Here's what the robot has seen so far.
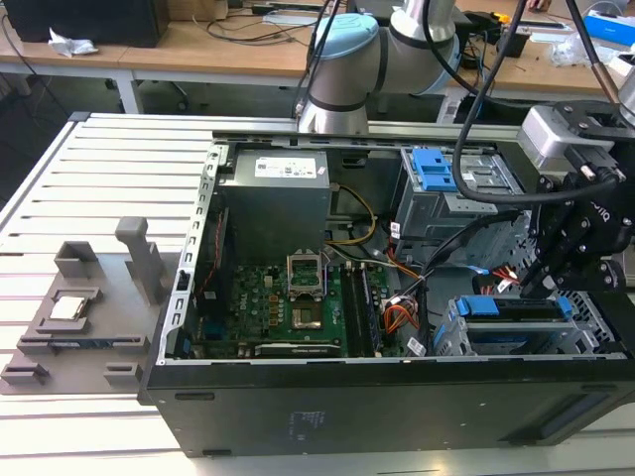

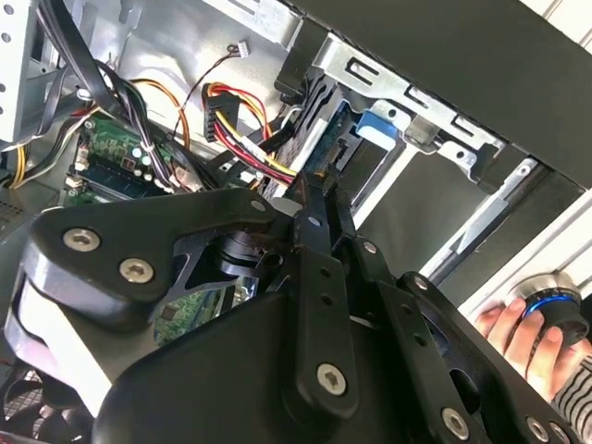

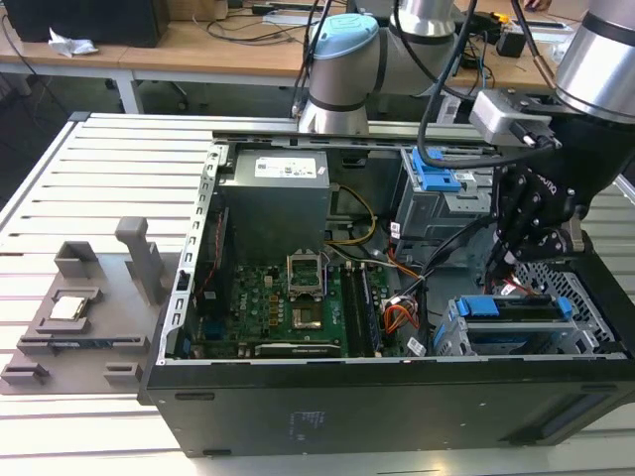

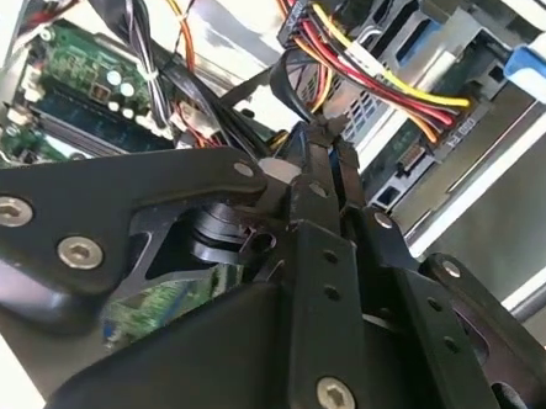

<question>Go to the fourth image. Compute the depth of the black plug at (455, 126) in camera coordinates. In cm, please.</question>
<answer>15</answer>
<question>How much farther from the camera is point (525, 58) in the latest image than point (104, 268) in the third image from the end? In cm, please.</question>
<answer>7</answer>
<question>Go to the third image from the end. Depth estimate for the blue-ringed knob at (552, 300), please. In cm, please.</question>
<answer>37</answer>
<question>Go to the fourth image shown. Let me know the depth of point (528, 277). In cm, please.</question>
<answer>18</answer>
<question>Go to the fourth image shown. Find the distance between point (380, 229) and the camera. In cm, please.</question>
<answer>12</answer>
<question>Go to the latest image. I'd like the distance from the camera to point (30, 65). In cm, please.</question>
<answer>29</answer>
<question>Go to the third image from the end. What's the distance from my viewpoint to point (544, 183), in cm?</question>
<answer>15</answer>
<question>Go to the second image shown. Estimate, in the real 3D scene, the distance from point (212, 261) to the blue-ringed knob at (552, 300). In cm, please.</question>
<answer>40</answer>
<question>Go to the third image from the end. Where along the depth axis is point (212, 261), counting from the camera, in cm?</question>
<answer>11</answer>
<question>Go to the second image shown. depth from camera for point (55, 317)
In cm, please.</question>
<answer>7</answer>
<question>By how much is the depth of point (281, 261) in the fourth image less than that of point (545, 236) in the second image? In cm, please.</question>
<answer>27</answer>
